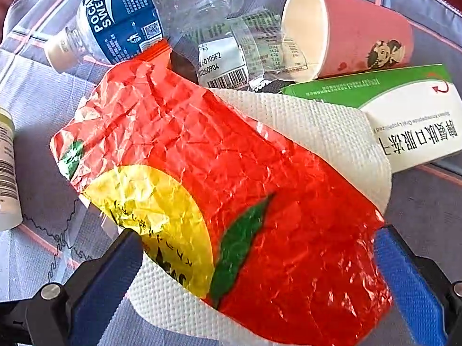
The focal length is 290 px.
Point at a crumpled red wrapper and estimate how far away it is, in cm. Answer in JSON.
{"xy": [234, 195], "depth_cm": 11.2}
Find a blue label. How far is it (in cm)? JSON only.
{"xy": [150, 5], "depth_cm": 17.2}
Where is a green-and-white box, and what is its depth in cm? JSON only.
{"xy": [399, 109], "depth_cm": 17.7}
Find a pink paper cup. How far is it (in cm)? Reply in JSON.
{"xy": [343, 30], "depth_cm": 16.2}
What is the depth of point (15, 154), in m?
0.179
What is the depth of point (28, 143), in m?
0.183
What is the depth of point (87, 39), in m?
0.168
